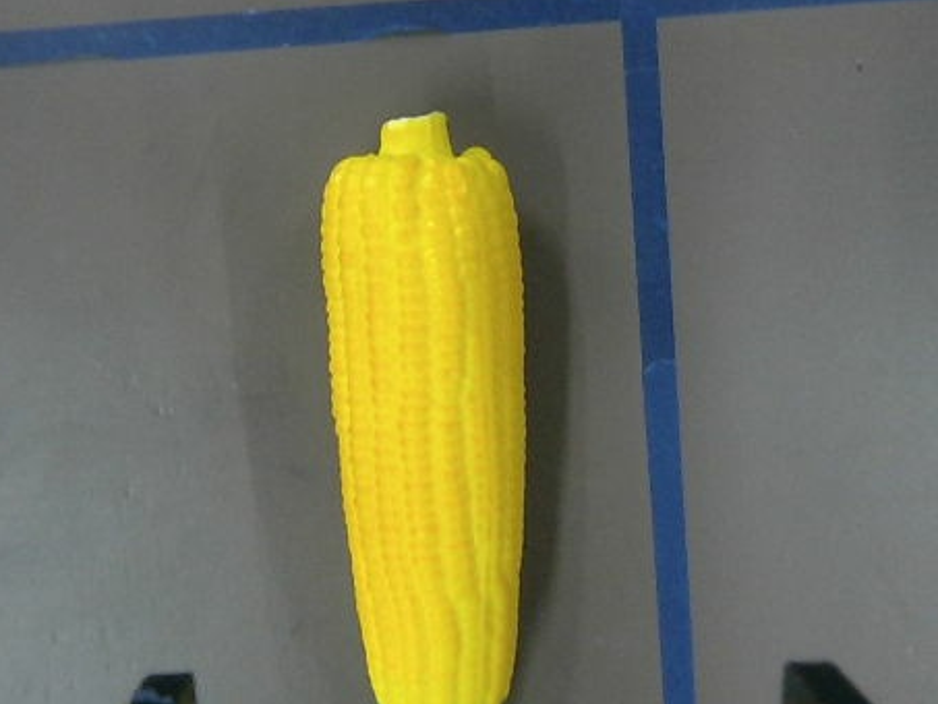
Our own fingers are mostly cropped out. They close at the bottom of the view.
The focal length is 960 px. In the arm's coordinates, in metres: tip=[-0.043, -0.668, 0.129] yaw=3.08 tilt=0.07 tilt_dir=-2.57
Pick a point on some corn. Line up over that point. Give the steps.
Corn: at (419, 226)
Where the gripper would land: (446, 560)
Gap right in the image ≈ -0.006 m
Gap up in the image ≈ 0.082 m
Image right, in the arm's axes = (cos(yaw), sin(yaw)) = (cos(3.08), sin(3.08)) = (-0.998, 0.062)
Image up, in the arm's axes = (-sin(yaw), cos(yaw)) = (-0.062, -0.998)
Move = gap right × image right + gap up × image up = -0.006 × (-0.998, 0.062) + 0.082 × (-0.062, -0.998) = (0.001, -0.082) m
Goal = tip + move = (-0.043, -0.668) + (0.001, -0.082) = (-0.042, -0.750) m
Length of the move = √(0.001² + (-0.082)²) = 0.082 m
Lined up before moving (within 0.02 m)? 0.082 ≥ 0.02, so no
